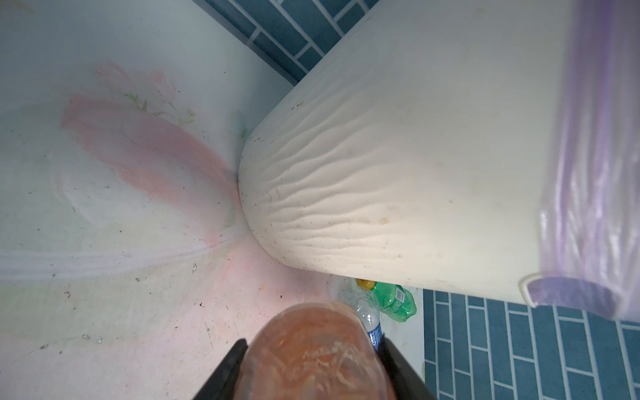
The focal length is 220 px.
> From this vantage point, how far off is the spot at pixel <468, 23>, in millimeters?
About 91mm
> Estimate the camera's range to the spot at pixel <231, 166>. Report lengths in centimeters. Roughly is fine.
About 28cm
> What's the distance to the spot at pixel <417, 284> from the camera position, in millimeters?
About 177mm
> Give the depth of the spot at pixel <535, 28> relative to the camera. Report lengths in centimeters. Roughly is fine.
About 8cm
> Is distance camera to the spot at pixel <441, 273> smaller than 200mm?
Yes
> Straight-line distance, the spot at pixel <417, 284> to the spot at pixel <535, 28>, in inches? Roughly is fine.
About 6in
